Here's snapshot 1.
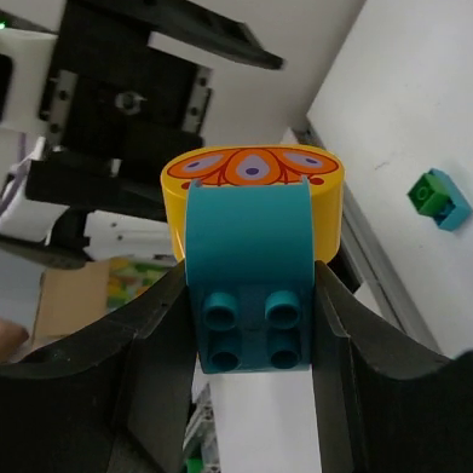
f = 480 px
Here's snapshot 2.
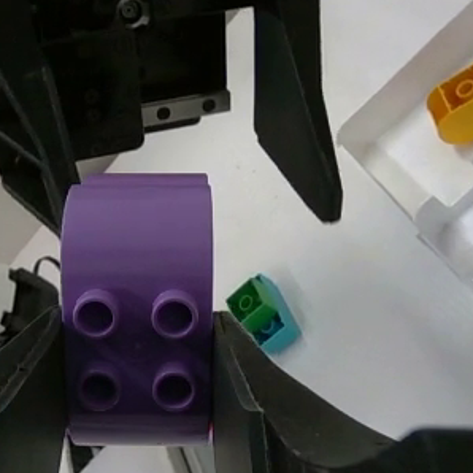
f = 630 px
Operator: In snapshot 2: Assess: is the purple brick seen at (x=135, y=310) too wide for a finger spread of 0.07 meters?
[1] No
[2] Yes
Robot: 1
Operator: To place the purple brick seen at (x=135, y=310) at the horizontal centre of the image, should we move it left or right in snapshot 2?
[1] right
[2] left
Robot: 1
